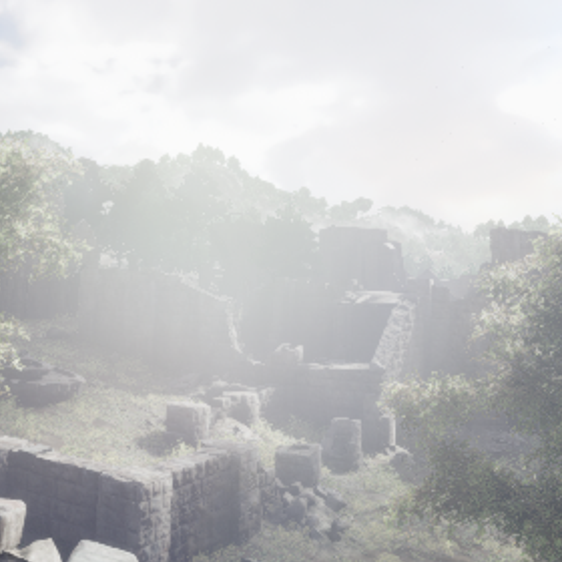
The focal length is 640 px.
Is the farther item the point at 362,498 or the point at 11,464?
the point at 362,498

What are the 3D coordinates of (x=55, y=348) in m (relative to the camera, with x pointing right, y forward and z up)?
(-13.35, 37.51, -3.87)

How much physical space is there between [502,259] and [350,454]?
2072cm

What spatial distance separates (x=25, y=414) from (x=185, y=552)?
38.0 feet

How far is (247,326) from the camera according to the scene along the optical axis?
48.6 m

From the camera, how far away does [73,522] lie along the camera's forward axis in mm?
17405

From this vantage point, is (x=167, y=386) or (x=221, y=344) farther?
(x=221, y=344)

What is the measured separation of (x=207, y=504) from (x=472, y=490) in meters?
8.57

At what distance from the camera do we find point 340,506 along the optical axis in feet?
77.0

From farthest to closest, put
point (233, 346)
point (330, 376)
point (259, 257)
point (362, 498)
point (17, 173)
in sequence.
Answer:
point (259, 257) > point (233, 346) > point (330, 376) > point (362, 498) > point (17, 173)

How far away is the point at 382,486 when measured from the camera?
85.4 feet

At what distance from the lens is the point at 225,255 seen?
65150mm

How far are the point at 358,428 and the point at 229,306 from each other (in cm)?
1178

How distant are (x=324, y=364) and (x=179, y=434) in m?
11.5

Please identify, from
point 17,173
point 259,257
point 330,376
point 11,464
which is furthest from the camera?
point 259,257

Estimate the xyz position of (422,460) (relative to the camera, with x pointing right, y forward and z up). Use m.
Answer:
(6.33, 34.02, -8.12)

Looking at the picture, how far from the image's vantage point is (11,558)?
22.1 feet

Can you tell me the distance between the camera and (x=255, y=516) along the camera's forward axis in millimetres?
21258

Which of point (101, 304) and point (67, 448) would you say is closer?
point (67, 448)

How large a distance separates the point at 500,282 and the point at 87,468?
1112 cm

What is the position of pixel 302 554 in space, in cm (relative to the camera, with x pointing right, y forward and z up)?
(36, 2031, -751)

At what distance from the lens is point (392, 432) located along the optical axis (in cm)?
3501

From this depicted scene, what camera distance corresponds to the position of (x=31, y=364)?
31.3 m
